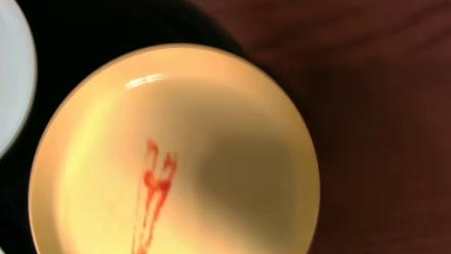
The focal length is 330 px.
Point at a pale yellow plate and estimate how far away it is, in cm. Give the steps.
Location: (176, 192)
Edges: (29, 199), (318, 199)
Span in the image = 318 - 29 = 289 px
True span ≈ 18.0 cm
Distance = focal length · true span / span in the image = 330 · 18.0 / 289 = 20.6 cm
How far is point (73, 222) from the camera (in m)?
0.222
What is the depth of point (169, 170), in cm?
22.4
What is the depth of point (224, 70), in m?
0.217
